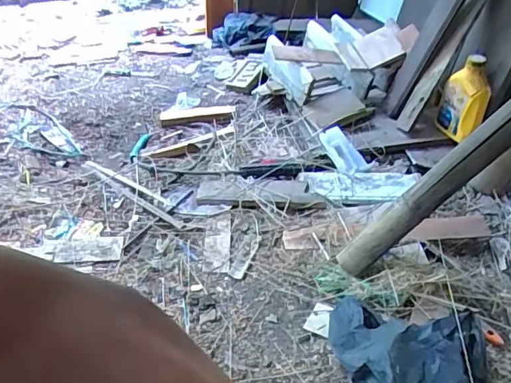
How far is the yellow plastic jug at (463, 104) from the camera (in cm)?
120.2
